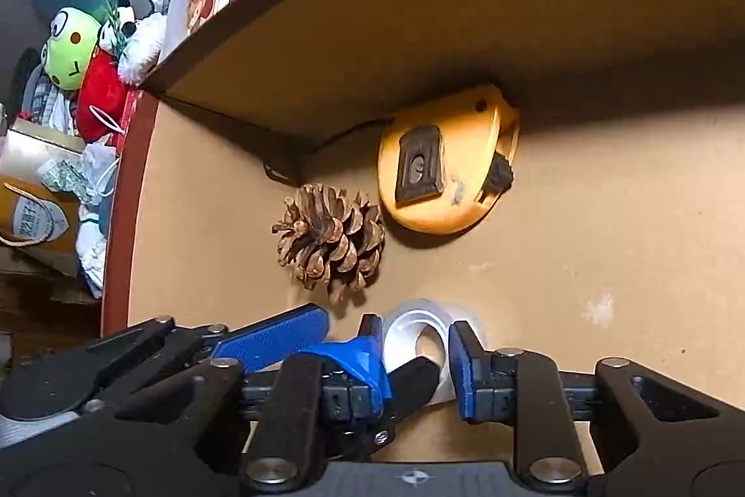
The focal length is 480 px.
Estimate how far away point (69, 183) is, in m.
0.546
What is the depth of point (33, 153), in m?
0.530
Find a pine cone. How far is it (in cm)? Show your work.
Location: (331, 242)
Opposite edges: (272, 226), (382, 252)
Size in pixels = √((382 − 272)² + (252 − 226)²) = 113 px
Physical size ≈ 5.2 cm
Depth = focal length × physical size / size in pixels = 480 × 5.2 / 113 = 22.1 cm
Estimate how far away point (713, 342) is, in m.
0.130
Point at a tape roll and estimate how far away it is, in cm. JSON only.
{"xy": [408, 318], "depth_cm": 18.8}
